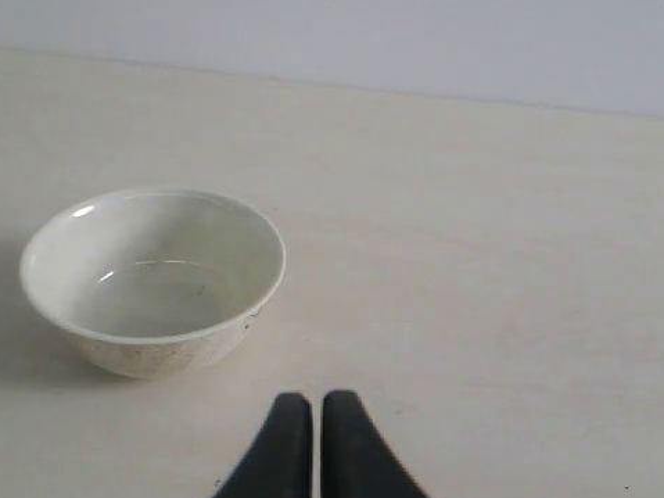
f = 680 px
Query: which way to nudge the arm for the white bowl at <154, 279>, left or right
[1] left
[2] right
Result: [1]
Query: Along the gripper's pointing direction, would the white bowl at <154, 279> lie beyond a 67 cm advance?
[1] Yes
[2] No
Result: [2]
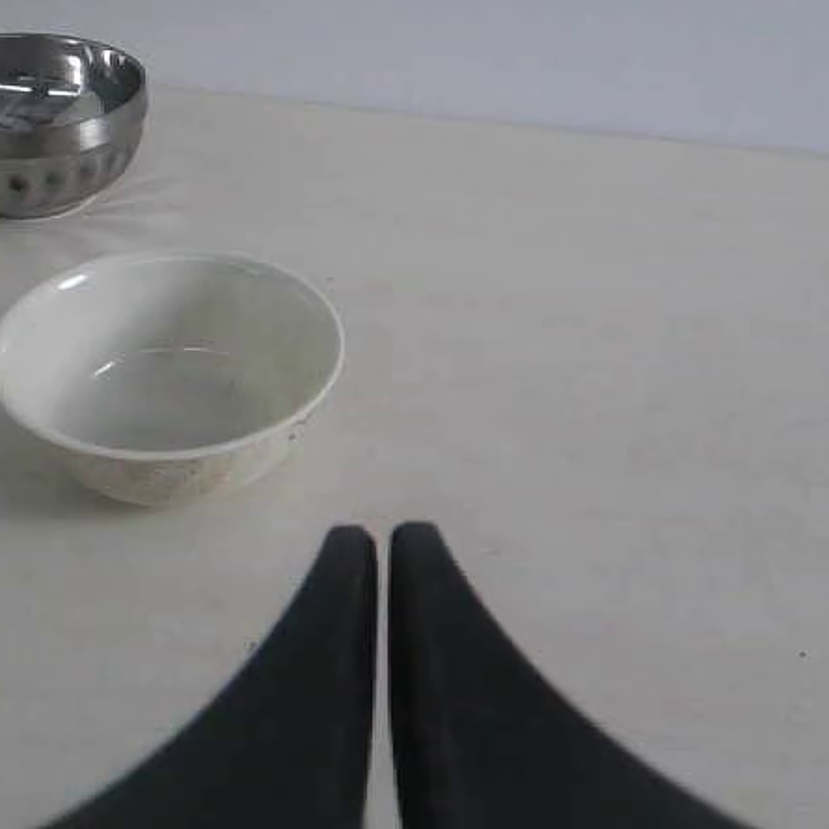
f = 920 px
Query: which way to nudge the arm for the white bowl at <166, 373>, left or right
[1] left
[2] right
Result: [1]
Query: Along the gripper's pointing direction, would the white bowl at <166, 373> lie beyond a 14 cm advance?
[1] No
[2] Yes
Result: [2]
